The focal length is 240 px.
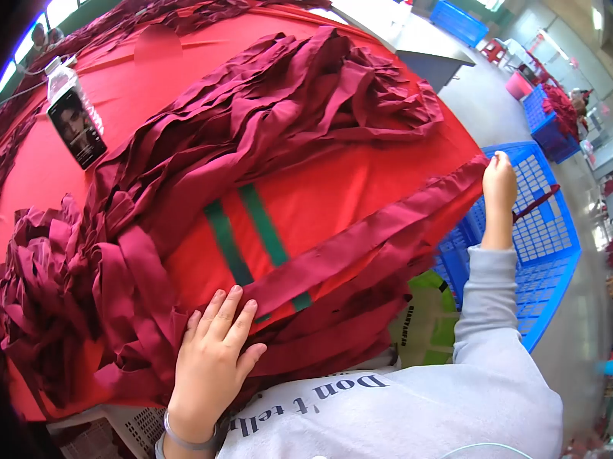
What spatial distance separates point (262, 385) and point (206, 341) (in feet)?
0.379

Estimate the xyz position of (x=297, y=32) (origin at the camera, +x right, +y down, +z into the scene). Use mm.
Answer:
(-39, -522, 462)

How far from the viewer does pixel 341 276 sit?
28.6cm

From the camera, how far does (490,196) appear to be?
280 millimetres

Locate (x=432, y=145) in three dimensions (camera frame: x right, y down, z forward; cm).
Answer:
(23.1, -16.1, 37.4)

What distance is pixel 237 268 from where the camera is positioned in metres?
0.276

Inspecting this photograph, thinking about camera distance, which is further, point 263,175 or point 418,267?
point 418,267

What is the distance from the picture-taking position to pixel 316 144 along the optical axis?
0.341 metres

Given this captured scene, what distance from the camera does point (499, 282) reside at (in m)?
0.259

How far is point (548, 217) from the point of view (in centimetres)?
88.0

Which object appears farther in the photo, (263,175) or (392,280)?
(392,280)

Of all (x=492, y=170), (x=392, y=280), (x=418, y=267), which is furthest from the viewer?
(x=418, y=267)

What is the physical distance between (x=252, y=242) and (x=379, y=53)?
1.908ft

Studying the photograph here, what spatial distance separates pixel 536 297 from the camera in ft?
2.283

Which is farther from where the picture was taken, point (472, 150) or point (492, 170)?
point (472, 150)

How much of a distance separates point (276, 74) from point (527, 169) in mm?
1545

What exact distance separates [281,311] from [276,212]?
4.98 inches

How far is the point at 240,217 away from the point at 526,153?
159.8 cm

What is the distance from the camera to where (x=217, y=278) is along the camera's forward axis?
0.269 m

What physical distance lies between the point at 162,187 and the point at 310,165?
8.16 inches

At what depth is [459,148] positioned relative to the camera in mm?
392

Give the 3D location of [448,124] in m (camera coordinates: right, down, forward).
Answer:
(0.302, -0.232, 0.406)

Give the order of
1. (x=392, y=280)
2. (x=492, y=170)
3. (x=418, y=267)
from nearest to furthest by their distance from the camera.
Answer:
(x=492, y=170)
(x=392, y=280)
(x=418, y=267)
